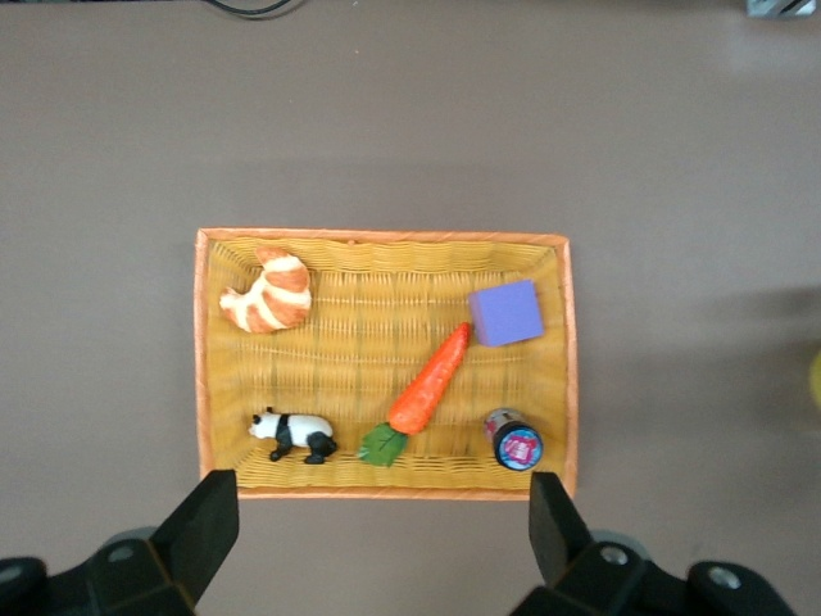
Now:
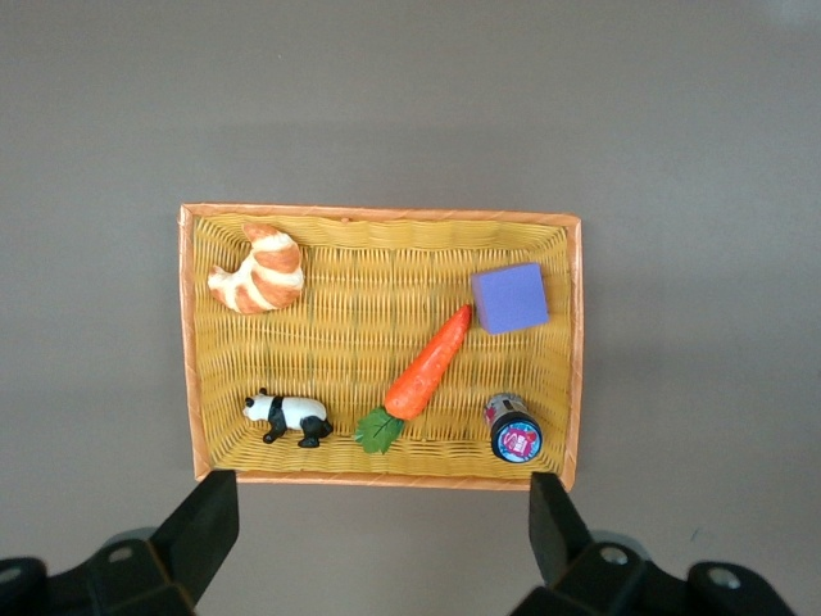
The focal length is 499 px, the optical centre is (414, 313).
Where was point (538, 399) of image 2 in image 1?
[536, 412]
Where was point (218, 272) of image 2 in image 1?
[230, 293]
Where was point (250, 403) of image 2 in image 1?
[258, 421]
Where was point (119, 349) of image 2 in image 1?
[130, 371]
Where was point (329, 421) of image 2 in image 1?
[333, 439]
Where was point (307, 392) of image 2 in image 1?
[312, 410]
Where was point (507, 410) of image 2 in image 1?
[507, 420]
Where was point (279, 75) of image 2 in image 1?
[289, 116]
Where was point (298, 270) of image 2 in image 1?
[306, 290]
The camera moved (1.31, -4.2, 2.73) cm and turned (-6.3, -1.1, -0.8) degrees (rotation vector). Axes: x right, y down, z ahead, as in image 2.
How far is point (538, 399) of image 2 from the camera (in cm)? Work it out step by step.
In image 1: (536, 412)
Lens distortion: small
Without the rotation = (536, 412) rotated by (6.3, 1.1, 0.8) degrees = (543, 358)
Shift in y = 358 - 399 = -41 px
Pixels from centre = 358 - 313 = 45 px
Depth = (focal length * move down - pixels from centre * move ahead) / shift = (499 * (-4.2) - 45 * 2.73) / (-41) = (-2095.8 - 122.85) / (-41) = -2218.65 / (-41) = 54.1 cm
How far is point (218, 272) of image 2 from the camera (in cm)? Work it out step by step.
In image 1: (230, 293)
Lens distortion: small
Without the rotation = (230, 293) rotated by (6.3, 1.1, 0.8) degrees = (240, 235)
Shift in y = 235 - 272 = -37 px
Pixels from centre = 235 - 313 = -78 px
Depth = (focal length * move down - pixels from centre * move ahead) / shift = (499 * (-4.2) - (-78) * 2.73) / (-37) = (-2095.8 - (-212.94)) / (-37) = -1882.86 / (-37) = 50.9 cm
